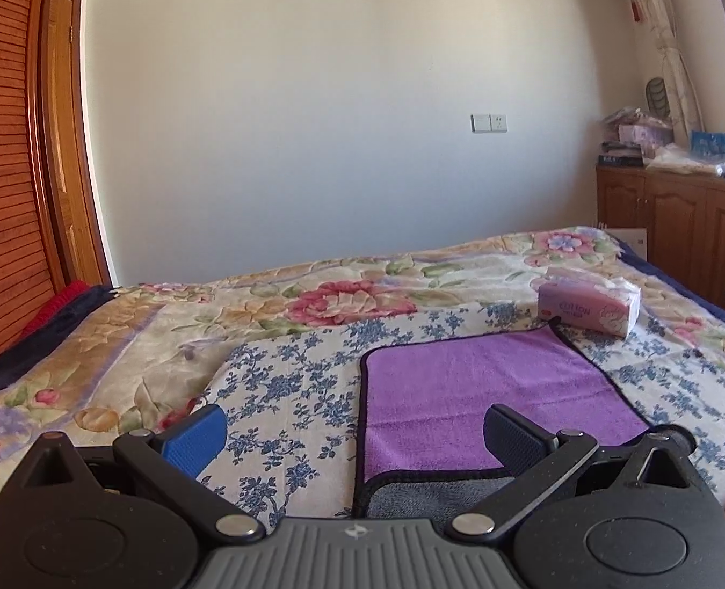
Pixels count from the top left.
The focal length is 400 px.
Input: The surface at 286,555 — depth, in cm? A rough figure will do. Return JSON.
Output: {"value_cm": 5}
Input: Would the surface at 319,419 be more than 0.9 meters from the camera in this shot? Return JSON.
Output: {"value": false}
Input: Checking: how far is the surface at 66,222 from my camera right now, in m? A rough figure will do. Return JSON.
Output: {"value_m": 1.45}
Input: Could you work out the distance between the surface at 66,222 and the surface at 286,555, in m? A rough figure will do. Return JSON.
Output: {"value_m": 1.98}
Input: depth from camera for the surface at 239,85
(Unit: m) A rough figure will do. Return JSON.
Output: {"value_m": 1.59}
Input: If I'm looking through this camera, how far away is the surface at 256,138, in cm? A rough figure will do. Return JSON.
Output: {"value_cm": 168}
